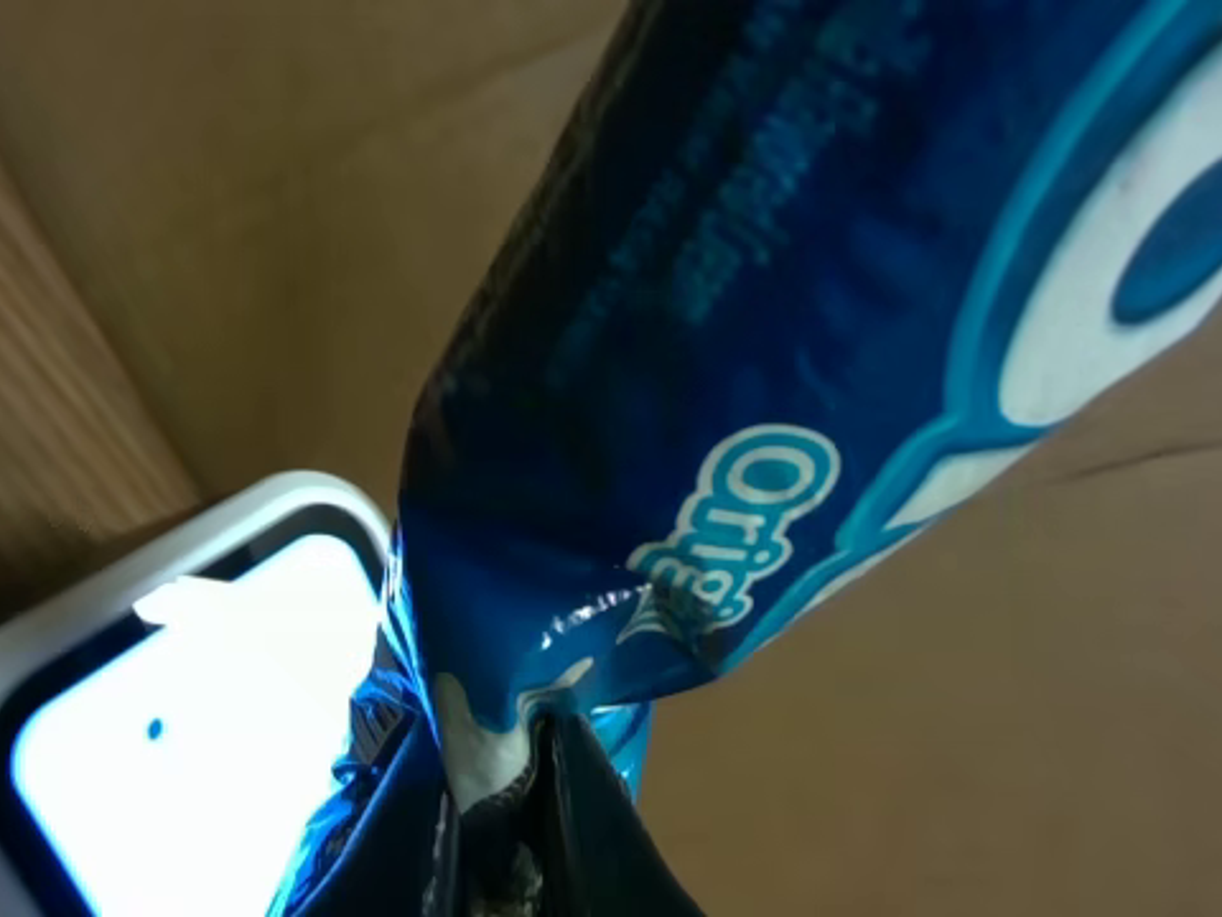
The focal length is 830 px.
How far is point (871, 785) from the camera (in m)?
0.256
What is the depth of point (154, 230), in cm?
23.4
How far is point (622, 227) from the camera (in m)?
0.065
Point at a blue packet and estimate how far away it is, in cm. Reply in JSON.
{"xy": [897, 207], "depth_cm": 5.8}
